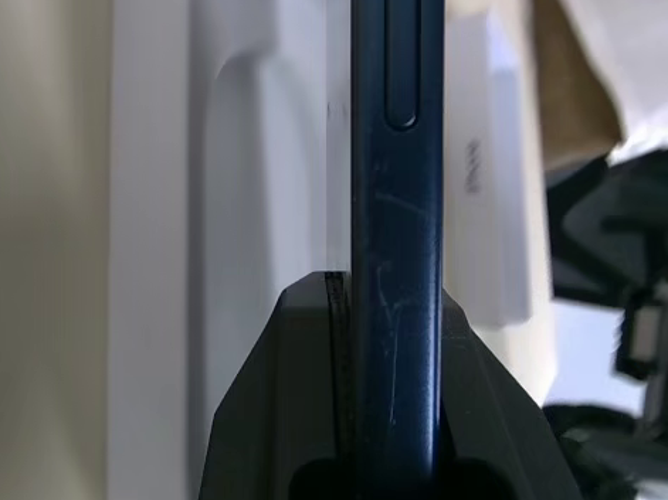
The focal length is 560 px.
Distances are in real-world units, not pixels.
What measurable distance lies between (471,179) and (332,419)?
254 millimetres

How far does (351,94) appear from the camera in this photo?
2.45 inches

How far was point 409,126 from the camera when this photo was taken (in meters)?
0.061

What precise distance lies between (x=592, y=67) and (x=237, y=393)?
0.633 metres

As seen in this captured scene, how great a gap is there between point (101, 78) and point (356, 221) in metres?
0.076

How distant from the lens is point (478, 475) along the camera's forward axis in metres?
0.062

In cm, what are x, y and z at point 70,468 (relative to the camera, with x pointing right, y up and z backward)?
(-4.9, -4.0, -10.0)

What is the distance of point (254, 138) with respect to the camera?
0.482ft

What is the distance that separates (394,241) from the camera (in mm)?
61

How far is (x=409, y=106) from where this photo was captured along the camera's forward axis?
0.200 ft

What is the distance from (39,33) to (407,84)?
77mm

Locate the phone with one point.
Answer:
(397, 167)

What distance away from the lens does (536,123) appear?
61.6cm

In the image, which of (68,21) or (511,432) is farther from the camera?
(68,21)

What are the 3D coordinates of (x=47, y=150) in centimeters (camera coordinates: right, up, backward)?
(-5.3, 1.8, -10.0)

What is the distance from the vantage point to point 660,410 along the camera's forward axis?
0.660ft

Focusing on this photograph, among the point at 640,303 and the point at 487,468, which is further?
the point at 640,303

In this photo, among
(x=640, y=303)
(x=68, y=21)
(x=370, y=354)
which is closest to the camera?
(x=370, y=354)
